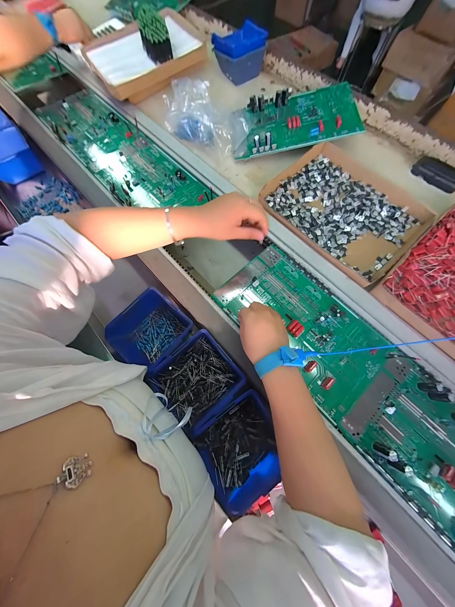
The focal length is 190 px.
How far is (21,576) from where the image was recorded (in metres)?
0.12

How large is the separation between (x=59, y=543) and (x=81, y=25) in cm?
133.0

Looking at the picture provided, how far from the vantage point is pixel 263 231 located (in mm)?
308

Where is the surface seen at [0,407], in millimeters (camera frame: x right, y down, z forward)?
(-190, 87, 162)

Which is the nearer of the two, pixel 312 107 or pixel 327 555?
pixel 327 555

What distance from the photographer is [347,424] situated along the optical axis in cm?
31.6

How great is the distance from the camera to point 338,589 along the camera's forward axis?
0.16 m

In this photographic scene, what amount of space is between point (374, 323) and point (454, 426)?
0.19 metres

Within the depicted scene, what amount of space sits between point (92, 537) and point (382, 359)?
0.44m

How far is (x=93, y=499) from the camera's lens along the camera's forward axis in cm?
16.6

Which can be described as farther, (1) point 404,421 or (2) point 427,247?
(2) point 427,247

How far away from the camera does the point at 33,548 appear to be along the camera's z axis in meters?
0.13

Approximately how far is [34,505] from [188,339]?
0.749ft

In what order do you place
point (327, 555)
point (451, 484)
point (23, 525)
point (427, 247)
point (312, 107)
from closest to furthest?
point (23, 525), point (327, 555), point (451, 484), point (427, 247), point (312, 107)

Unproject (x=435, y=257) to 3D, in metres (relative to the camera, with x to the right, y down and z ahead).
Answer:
(0.417, -0.091, 0.387)

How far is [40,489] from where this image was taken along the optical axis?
14.9cm

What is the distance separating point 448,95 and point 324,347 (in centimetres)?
264.5

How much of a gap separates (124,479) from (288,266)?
407mm

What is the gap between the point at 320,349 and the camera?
35.3 cm

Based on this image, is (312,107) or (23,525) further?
(312,107)

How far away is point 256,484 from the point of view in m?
0.29

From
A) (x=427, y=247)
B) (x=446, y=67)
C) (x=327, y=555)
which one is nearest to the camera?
(x=327, y=555)

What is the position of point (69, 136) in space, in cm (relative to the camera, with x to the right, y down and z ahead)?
(-45.0, -47.5, 55.1)
